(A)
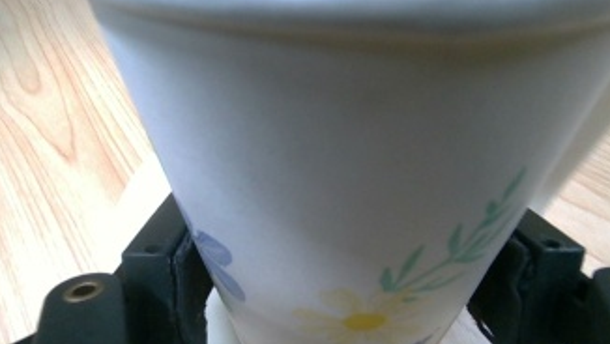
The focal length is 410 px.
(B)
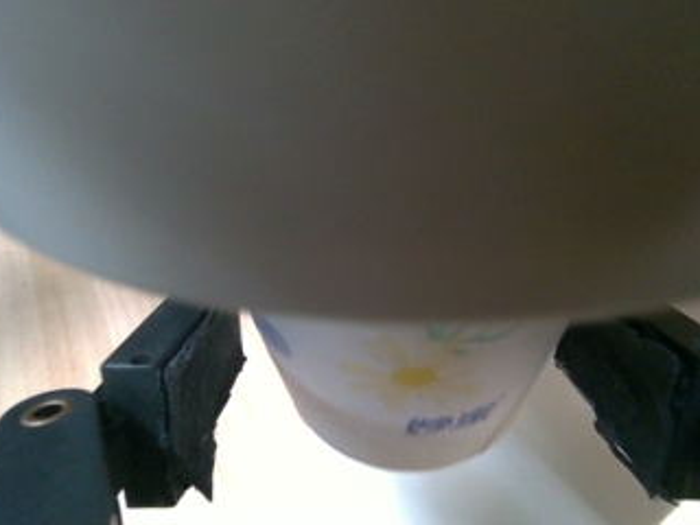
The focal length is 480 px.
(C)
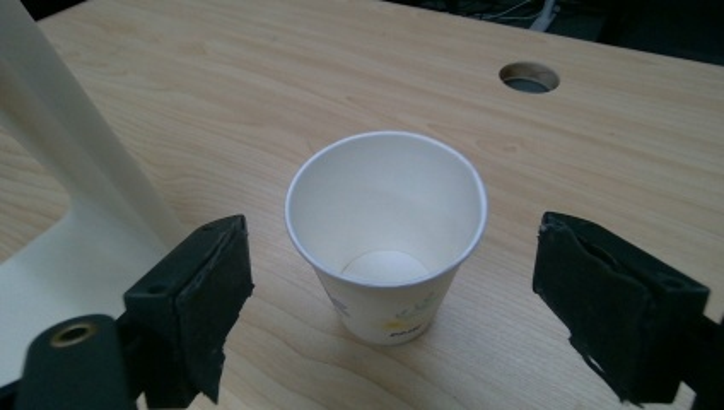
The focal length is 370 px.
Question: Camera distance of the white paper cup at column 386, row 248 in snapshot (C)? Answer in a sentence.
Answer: Relative to the camera, the white paper cup at column 386, row 248 in snapshot (C) sits at a depth of 20.8 cm.

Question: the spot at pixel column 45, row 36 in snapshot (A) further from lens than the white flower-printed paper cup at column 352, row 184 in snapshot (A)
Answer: Yes.

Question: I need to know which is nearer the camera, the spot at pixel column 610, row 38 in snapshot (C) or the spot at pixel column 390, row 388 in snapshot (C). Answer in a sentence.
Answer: From the camera's viewpoint, the closer of the spot at pixel column 610, row 38 in snapshot (C) and the spot at pixel column 390, row 388 in snapshot (C) is the spot at pixel column 390, row 388 in snapshot (C).

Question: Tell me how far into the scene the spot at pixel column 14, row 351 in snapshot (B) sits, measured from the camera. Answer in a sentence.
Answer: The spot at pixel column 14, row 351 in snapshot (B) has a depth from the camera of 25.2 cm.

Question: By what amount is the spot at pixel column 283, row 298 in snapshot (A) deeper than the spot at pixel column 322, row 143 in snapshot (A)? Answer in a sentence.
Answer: The depth gap between the spot at pixel column 322, row 143 in snapshot (A) and the farther spot at pixel column 283, row 298 in snapshot (A) is 2.2 cm.

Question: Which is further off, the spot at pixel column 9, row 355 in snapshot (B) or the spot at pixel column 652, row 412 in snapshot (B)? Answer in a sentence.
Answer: Between the spot at pixel column 9, row 355 in snapshot (B) and the spot at pixel column 652, row 412 in snapshot (B), the greater distance from the camera belongs to the spot at pixel column 9, row 355 in snapshot (B).

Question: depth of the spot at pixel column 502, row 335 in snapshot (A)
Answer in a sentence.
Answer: The camera is separated from the spot at pixel column 502, row 335 in snapshot (A) by 7.9 cm.

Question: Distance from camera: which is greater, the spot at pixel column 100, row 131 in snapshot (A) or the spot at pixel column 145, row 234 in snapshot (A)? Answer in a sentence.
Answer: Of the spot at pixel column 100, row 131 in snapshot (A) and the spot at pixel column 145, row 234 in snapshot (A), the camera is farther from the spot at pixel column 100, row 131 in snapshot (A).

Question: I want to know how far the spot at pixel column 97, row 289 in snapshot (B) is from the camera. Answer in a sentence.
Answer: The scene depth at the spot at pixel column 97, row 289 in snapshot (B) is 28.4 cm.

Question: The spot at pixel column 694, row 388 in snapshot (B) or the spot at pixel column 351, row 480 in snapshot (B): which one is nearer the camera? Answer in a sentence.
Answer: Weighing the spot at pixel column 694, row 388 in snapshot (B) against the spot at pixel column 351, row 480 in snapshot (B) for camera distance, the nearer is the spot at pixel column 694, row 388 in snapshot (B).

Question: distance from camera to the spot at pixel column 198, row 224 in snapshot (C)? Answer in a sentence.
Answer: The z-distance from the camera to the spot at pixel column 198, row 224 in snapshot (C) is 23.4 cm.

